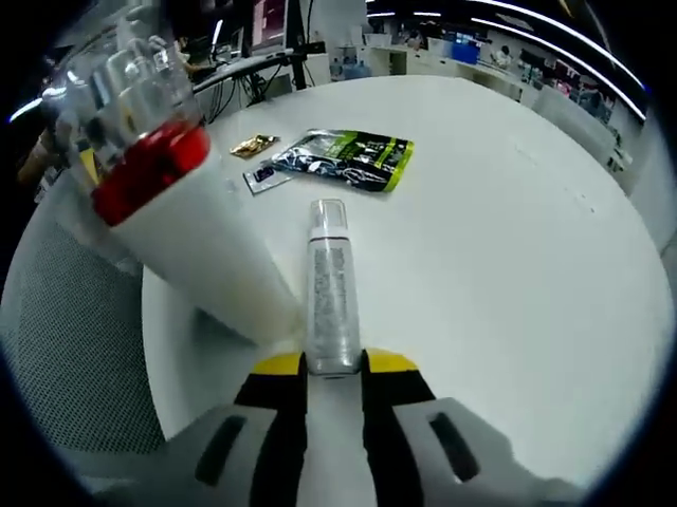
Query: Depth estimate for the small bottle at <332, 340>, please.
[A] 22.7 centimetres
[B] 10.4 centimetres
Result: B
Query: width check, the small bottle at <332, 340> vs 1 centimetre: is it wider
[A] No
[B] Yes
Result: B
